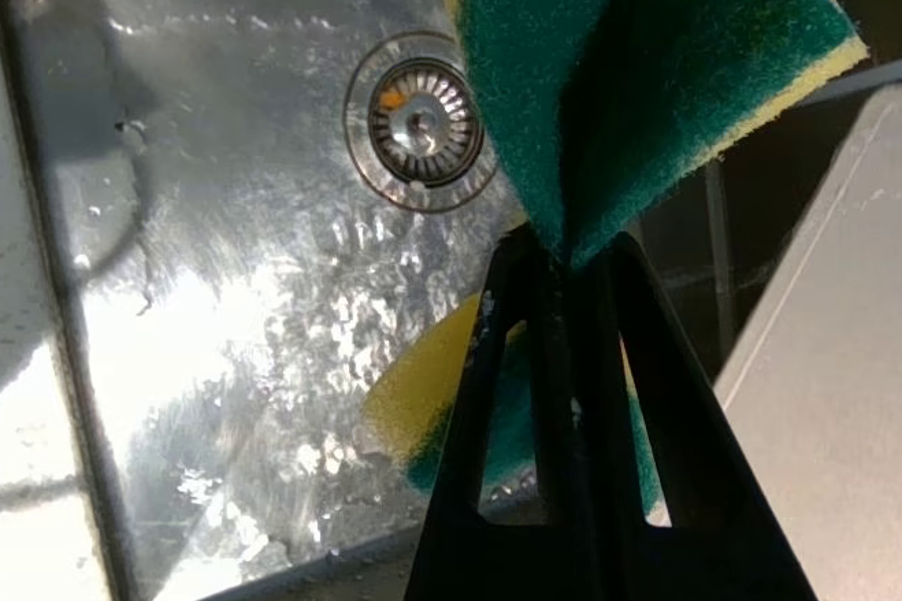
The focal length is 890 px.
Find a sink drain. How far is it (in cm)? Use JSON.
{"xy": [415, 137], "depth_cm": 55.1}
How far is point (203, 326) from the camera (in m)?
0.494
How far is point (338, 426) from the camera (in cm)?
53.5
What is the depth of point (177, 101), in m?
0.480
